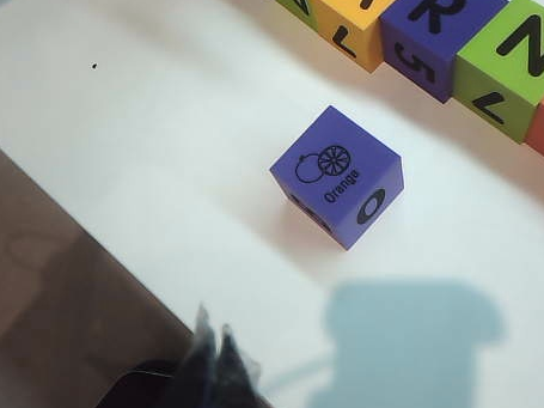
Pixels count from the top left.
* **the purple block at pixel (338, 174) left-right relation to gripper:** right
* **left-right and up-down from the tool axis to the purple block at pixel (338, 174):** right 4.4 centimetres / down 8.9 centimetres
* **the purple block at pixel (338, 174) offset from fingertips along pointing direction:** 17.8 centimetres
